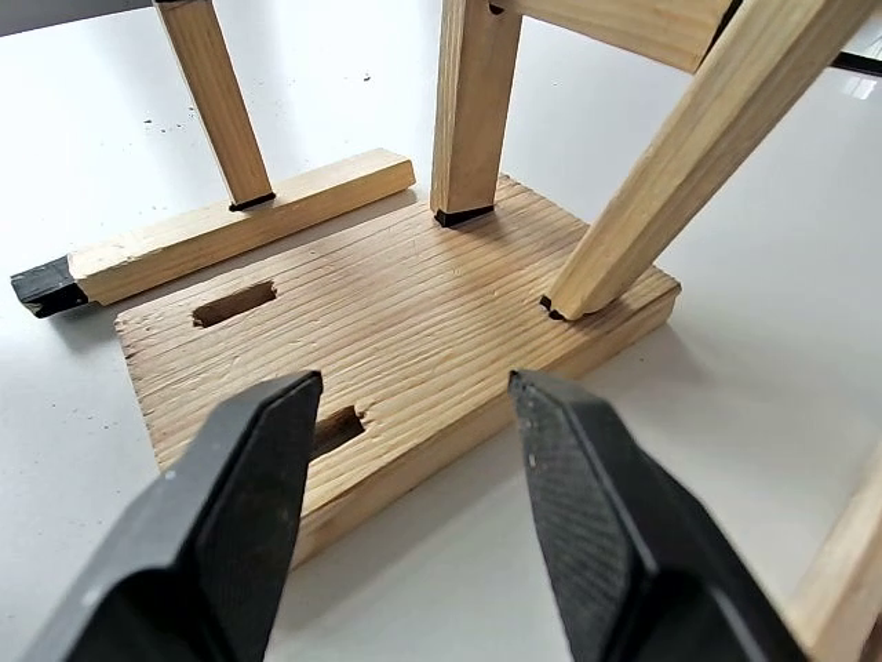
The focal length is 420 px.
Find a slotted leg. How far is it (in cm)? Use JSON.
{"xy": [190, 21], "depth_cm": 18.5}
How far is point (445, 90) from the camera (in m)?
0.193
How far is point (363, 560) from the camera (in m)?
0.147
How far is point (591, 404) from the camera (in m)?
0.074
